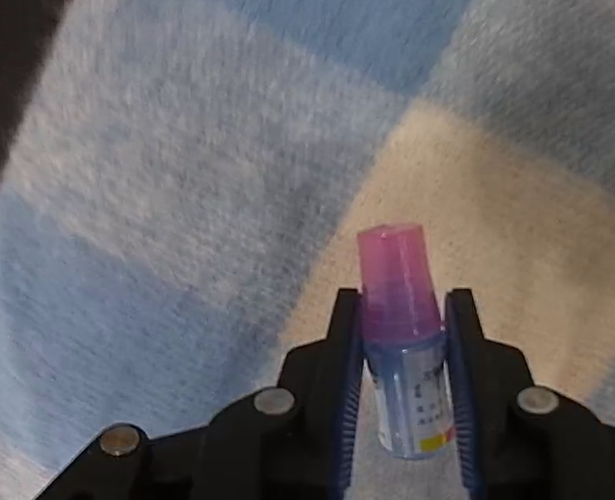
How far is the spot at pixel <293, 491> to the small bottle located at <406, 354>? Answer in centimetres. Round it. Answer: 5
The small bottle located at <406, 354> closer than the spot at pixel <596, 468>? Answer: no
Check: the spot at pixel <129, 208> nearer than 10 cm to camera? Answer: no
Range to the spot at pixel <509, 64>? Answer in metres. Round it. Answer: 0.18
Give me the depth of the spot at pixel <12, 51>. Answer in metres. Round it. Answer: 0.20
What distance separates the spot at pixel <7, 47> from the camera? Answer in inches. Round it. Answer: 8
